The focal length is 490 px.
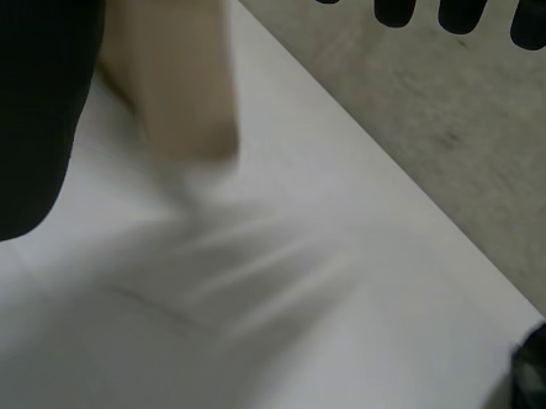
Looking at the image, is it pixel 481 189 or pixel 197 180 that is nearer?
pixel 197 180

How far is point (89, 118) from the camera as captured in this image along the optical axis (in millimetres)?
258

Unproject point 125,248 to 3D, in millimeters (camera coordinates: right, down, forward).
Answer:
(-64, 19, 215)

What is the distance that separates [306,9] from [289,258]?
507 mm

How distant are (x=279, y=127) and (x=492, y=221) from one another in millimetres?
331

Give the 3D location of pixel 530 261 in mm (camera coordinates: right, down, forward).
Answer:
(324, 72, 589)

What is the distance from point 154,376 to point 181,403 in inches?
0.55

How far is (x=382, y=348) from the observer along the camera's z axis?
0.945 ft

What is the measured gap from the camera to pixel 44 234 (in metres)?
0.194

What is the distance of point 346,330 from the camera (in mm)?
277

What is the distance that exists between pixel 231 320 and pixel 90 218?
0.076 meters

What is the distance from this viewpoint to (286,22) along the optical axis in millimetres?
709

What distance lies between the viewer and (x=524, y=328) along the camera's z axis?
0.496 metres

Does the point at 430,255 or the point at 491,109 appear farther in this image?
the point at 491,109

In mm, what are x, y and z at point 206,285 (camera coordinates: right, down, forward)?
(-31, 38, 230)

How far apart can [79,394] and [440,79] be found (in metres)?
0.577

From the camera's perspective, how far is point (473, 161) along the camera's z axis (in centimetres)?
60.6

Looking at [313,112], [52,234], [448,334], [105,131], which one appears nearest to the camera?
[52,234]

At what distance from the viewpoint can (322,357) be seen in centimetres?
24.6

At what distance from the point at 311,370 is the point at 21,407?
5.08 inches

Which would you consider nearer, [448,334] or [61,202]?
[61,202]

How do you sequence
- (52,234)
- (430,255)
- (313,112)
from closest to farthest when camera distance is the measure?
(52,234), (430,255), (313,112)

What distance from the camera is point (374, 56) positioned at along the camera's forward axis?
65.1 centimetres
